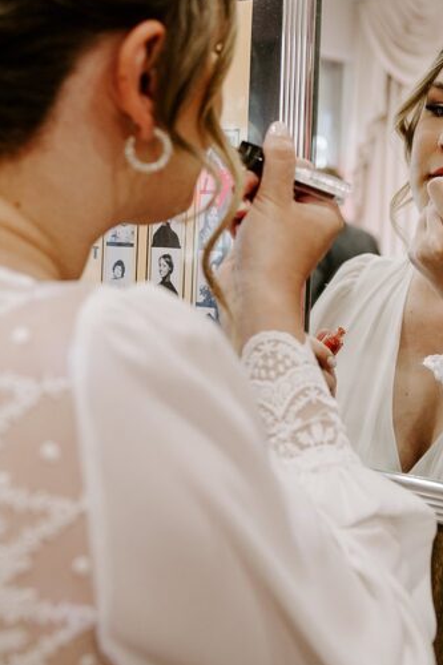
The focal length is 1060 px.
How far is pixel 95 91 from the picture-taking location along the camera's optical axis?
30.5 inches

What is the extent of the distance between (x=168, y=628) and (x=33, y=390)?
0.58ft

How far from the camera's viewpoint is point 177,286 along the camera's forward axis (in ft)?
5.31

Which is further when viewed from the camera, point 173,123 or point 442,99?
point 442,99

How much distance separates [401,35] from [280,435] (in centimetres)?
65

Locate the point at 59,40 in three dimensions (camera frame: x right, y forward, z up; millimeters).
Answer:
(-115, 744, 207)

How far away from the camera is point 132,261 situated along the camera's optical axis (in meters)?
1.67

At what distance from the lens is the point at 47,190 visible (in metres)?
0.80

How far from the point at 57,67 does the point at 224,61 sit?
0.15m

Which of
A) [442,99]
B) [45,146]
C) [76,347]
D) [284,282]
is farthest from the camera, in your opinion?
[442,99]

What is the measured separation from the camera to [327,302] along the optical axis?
147 centimetres

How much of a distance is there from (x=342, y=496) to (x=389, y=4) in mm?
750

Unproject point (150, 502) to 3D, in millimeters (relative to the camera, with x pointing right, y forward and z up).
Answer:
(-43, 670, -104)

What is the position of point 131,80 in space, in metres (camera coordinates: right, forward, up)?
(-0.07, 0.77, 0.18)

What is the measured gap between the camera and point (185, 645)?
2.33 ft

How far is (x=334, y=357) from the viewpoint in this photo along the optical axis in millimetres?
1466

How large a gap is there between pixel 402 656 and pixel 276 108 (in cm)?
87

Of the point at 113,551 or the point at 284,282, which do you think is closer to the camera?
the point at 113,551

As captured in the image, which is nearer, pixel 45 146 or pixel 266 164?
pixel 45 146

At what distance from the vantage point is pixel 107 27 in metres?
0.76

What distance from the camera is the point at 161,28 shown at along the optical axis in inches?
30.2

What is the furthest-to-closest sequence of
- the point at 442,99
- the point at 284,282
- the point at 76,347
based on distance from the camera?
the point at 442,99 > the point at 284,282 > the point at 76,347

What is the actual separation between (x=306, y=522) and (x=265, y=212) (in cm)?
40
